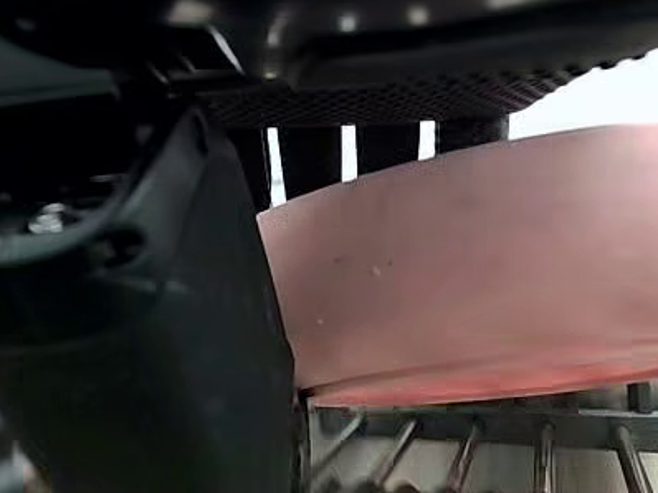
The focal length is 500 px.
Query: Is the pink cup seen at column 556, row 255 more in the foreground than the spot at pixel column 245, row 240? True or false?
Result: False
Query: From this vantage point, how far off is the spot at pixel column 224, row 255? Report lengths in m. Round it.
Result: Estimated at 0.06 metres.
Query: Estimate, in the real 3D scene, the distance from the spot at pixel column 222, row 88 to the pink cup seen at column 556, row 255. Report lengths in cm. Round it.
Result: approx 6 centimetres
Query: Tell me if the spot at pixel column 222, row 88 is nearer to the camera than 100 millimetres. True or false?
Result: True
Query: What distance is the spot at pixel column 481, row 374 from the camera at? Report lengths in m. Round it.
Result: 0.10 metres or so.
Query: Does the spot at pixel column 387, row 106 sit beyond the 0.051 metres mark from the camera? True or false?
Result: True
